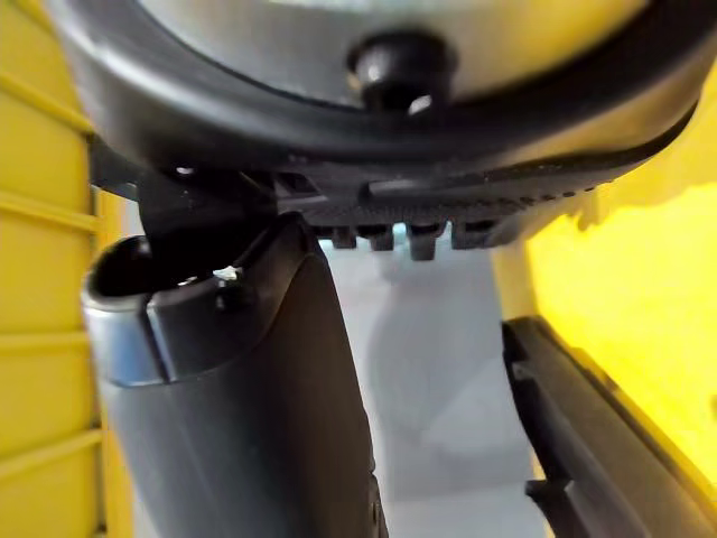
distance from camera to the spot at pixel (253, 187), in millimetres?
69 millimeters

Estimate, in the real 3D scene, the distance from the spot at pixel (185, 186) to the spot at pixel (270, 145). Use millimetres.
24 millimeters

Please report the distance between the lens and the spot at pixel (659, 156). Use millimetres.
73 millimeters

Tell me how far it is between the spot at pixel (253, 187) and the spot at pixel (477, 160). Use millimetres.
44 millimeters

